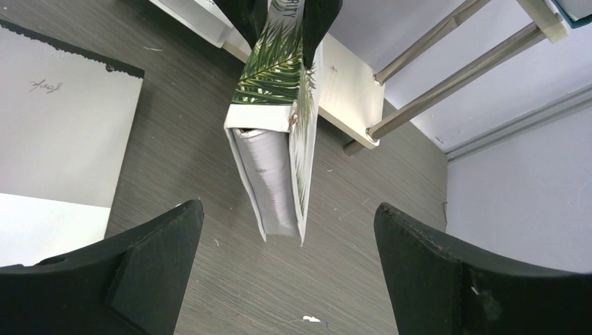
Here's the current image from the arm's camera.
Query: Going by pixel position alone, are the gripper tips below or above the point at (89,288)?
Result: In the photo, the gripper tips are above the point at (89,288).
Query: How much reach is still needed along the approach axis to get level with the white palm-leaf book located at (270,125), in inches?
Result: Roughly 1.8 in ahead of the tips.
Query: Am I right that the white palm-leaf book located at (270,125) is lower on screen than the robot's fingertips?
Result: No.
